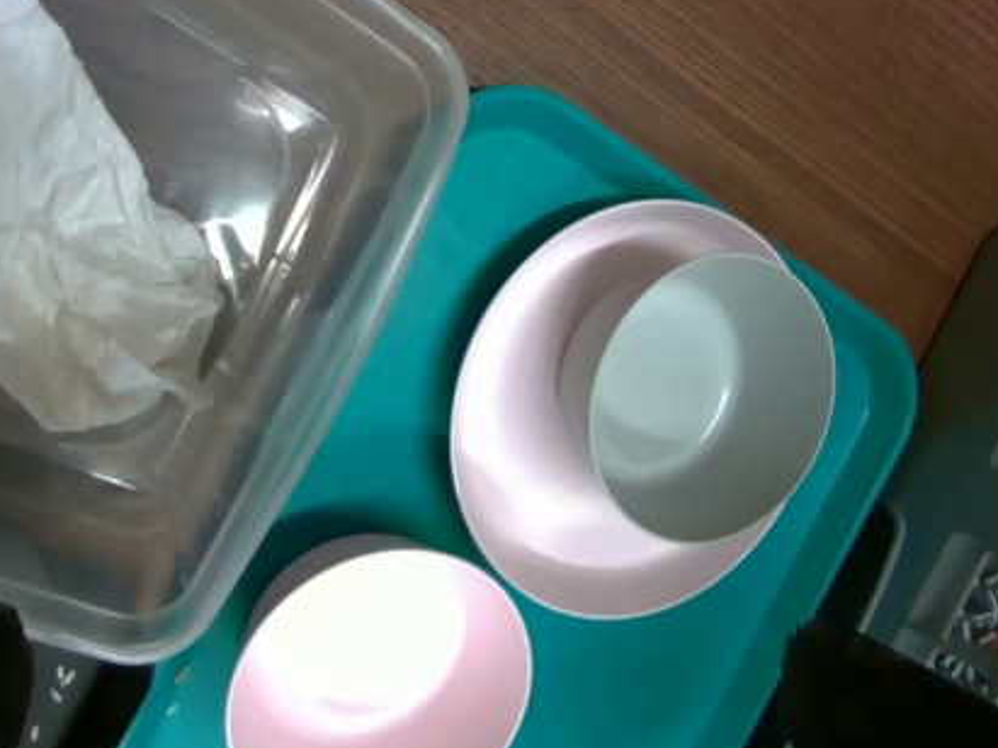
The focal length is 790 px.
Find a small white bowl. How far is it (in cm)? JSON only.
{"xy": [384, 669], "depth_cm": 33.9}
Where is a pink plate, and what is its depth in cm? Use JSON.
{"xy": [562, 545], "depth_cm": 35.9}
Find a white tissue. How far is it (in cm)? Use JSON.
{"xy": [10, 224], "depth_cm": 24.1}
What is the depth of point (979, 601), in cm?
35.7
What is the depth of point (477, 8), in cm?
31.0
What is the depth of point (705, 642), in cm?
40.8
